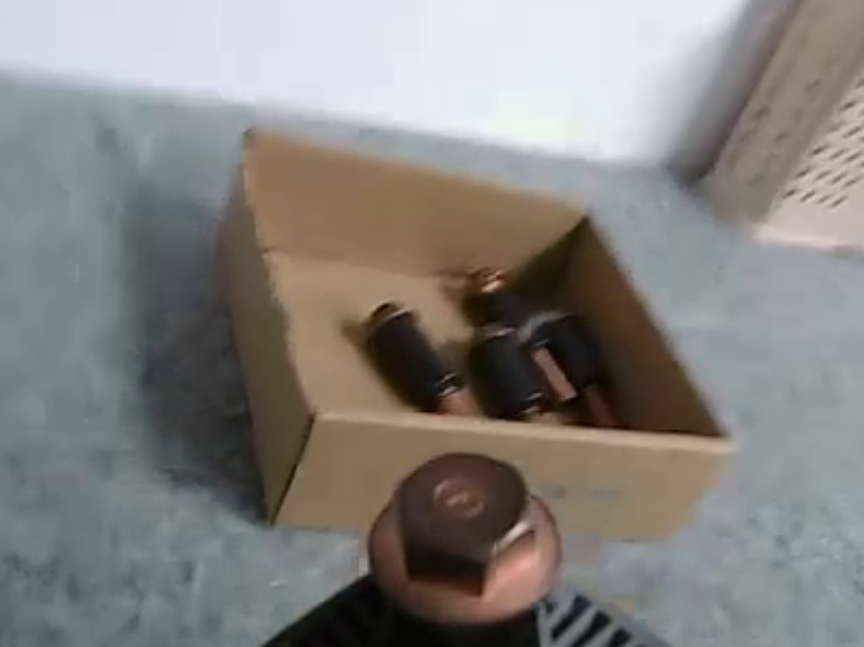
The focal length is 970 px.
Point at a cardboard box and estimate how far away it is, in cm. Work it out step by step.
Position in the image: (332, 235)
Edge pixels: (234, 329), (664, 339)
Apparent size = sqrt((664 - 234)**2 + (339 - 329)**2) = 430 px
Real size ~ 16.4 cm
Depth = focal length * real size / apparent size = 970 * 16.4 / 430 = 37.0 cm
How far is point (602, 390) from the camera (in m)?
0.404
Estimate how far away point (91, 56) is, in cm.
43.9
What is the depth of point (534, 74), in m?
0.560
